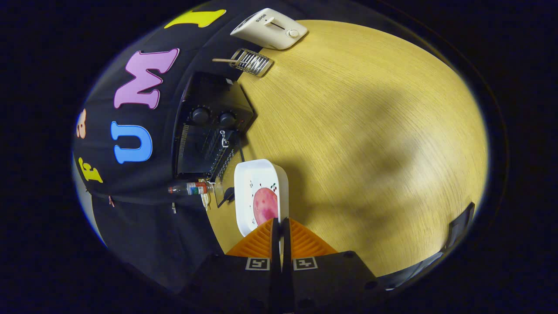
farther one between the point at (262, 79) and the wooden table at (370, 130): the point at (262, 79)
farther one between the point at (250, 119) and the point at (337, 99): the point at (250, 119)
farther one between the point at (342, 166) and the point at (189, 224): the point at (189, 224)
